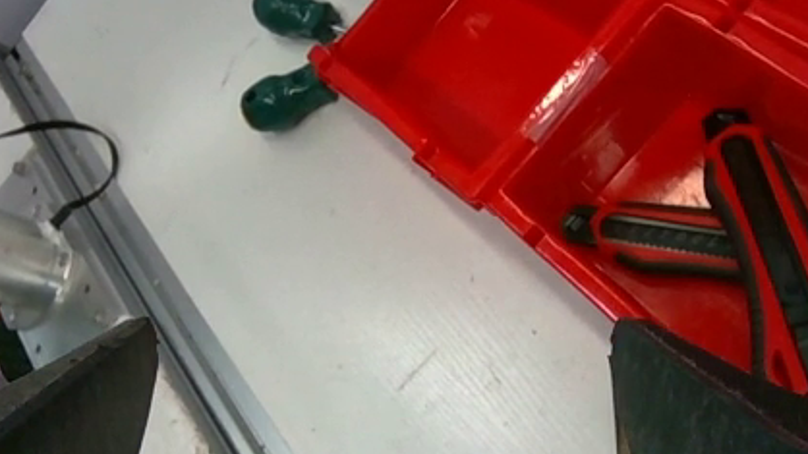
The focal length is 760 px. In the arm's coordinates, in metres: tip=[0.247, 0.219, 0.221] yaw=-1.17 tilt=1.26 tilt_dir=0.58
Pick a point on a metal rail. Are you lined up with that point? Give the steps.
Metal rail: at (209, 397)
Where the gripper would land if lowered straight down: (642, 435)
Offset right in the picture ≈ -0.254 m
Offset up in the picture ≈ 0.038 m
Picture right, in the arm's axes = (cos(yaw), sin(yaw)) = (cos(-1.17), sin(-1.17)) = (0.390, -0.921)
Picture up, in the arm's axes = (-sin(yaw), cos(yaw)) = (0.921, 0.390)
Move = offset right × picture right + offset up × picture up = -0.254 × (0.390, -0.921) + 0.038 × (0.921, 0.390) = (-0.064, 0.249) m
New position = tip + move = (0.247, 0.219) + (-0.064, 0.249) = (0.183, 0.468) m
Length of the move = √((-0.064)² + 0.249²) = 0.257 m
Lined up (within 0.02 m)? 0.257 ≥ 0.02, so no
